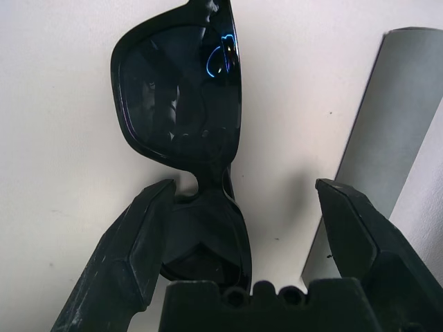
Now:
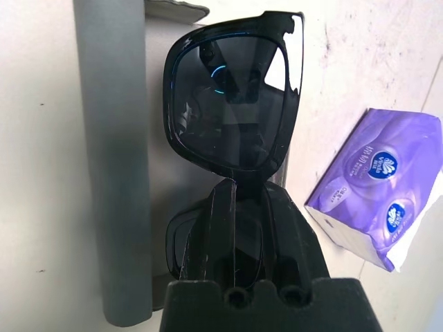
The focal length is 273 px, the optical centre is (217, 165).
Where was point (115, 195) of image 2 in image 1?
[369, 199]
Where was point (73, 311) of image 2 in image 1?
[279, 279]
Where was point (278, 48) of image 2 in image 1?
moved
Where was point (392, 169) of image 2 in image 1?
out of view
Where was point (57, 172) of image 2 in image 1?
[319, 167]
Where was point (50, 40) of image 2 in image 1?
[360, 63]
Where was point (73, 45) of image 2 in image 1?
[372, 69]
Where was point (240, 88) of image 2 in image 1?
moved
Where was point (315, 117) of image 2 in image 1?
out of view
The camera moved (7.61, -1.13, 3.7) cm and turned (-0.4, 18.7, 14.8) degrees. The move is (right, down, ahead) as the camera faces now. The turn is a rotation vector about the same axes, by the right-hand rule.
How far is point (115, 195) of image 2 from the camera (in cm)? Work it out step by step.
In image 1: (369, 199)
Lens distortion: small
With the camera's turn undone = (369, 199) rotated by (0.4, -18.7, -14.8) degrees = (271, 169)
Shift in x = 271 − 115 = 156 px
Pixels from centre = 271 − 217 = 54 px
Depth = (focal length × move right − pixels from centre × move ahead) ÷ shift = (273 × 7.61 − 54 × 3.7) ÷ 156 = (2077.53 − 199.8) ÷ 156 = 1877.73 ÷ 156 = 12.0 cm
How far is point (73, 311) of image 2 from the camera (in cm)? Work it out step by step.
In image 1: (279, 279)
Lens distortion: small
With the camera's turn undone = (279, 279) rotated by (0.4, -18.7, -14.8) degrees = (215, 265)
Shift in x = 215 − 73 = 142 px
Pixels from centre = 215 − 217 = -2 px
Depth = (focal length × move right − pixels from centre × move ahead) ÷ shift = (273 × 7.61 − (-2) × 3.7) ÷ 142 = (2077.53 − (-7.4)) ÷ 142 = 2084.93 ÷ 142 = 14.7 cm
